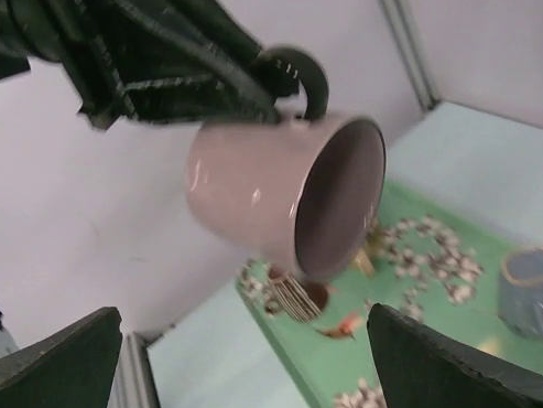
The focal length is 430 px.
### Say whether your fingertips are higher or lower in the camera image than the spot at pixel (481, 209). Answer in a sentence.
In the camera image, the fingertips appear lower than the spot at pixel (481, 209).

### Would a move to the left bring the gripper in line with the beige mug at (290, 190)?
No.

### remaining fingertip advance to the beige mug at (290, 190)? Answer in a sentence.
That'd be 7.0 centimeters.

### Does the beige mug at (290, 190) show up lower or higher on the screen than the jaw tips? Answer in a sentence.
The beige mug at (290, 190) is higher in the photo.

